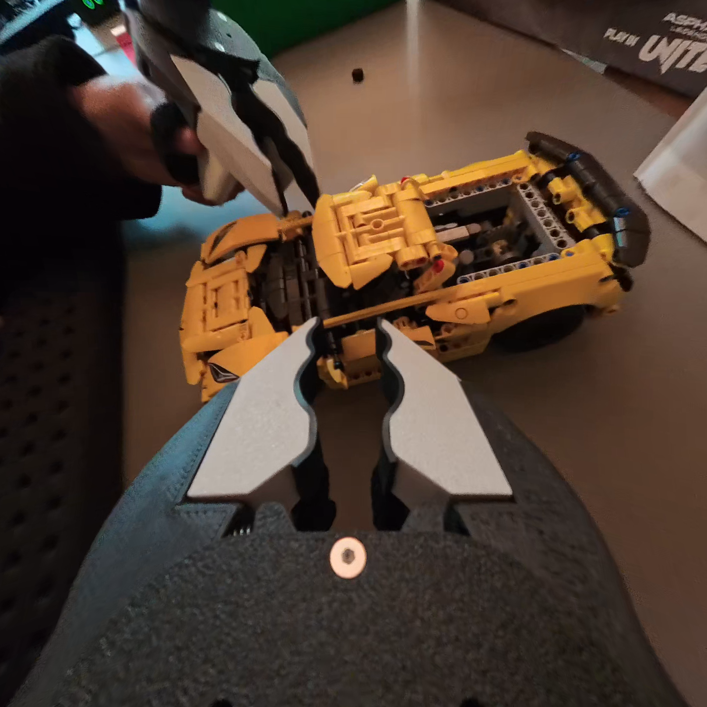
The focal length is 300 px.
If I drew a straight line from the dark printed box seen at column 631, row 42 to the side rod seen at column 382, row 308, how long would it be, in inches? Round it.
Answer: 14 inches.
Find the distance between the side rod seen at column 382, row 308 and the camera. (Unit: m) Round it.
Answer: 0.16 metres.
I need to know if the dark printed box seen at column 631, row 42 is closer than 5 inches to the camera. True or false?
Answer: False.
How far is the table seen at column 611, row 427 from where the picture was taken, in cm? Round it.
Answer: 17 centimetres.
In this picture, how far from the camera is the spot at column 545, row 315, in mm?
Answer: 163 millimetres.
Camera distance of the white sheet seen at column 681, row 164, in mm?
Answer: 200 millimetres.
